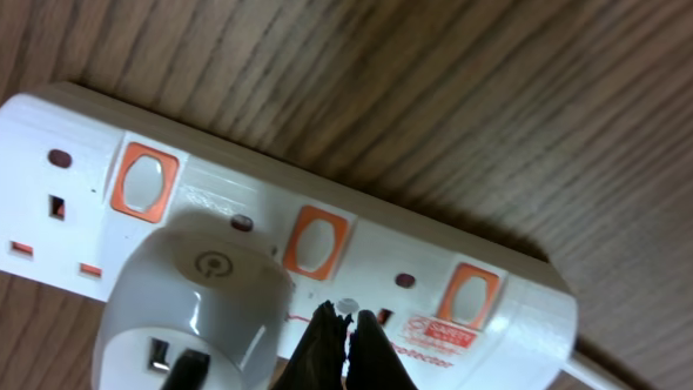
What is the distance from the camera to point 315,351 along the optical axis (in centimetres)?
7.0

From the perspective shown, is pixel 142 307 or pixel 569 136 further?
pixel 569 136

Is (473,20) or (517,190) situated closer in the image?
(473,20)

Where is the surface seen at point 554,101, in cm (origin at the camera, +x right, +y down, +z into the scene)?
(6.6, -3.0, 11.8)

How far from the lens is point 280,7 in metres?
0.11

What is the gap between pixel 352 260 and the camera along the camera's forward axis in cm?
12.3

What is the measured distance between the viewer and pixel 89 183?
0.371ft

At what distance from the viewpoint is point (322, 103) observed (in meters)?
0.12

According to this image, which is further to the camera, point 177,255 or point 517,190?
point 517,190

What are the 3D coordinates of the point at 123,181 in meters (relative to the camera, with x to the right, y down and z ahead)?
(-0.066, -0.004, 0.114)

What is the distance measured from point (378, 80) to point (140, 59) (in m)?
0.08

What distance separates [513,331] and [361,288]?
5.6 cm

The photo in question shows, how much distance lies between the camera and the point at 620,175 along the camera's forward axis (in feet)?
0.42

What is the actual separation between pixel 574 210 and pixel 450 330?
62 mm

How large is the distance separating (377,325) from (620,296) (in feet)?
0.41

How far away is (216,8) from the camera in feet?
0.37

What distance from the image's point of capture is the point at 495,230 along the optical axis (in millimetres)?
141

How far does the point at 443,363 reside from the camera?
0.14 metres

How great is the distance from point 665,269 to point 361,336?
0.455 feet

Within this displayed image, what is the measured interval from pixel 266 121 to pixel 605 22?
10.7cm

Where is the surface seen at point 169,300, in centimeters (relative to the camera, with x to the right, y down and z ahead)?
(-4.2, 2.5, 9.1)
